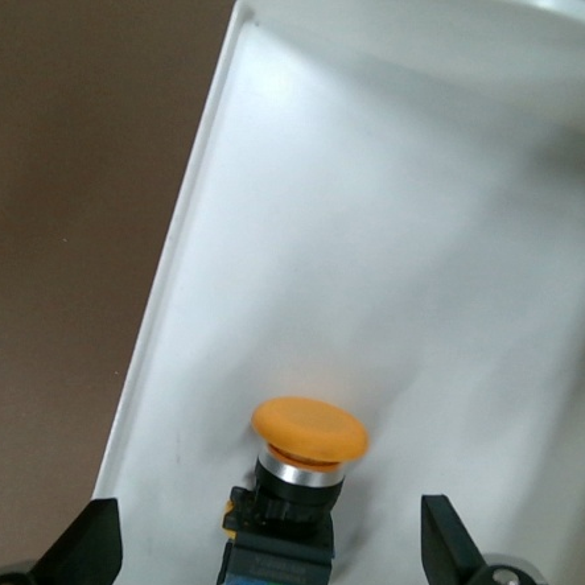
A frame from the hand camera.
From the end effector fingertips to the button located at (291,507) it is 0.01 m.
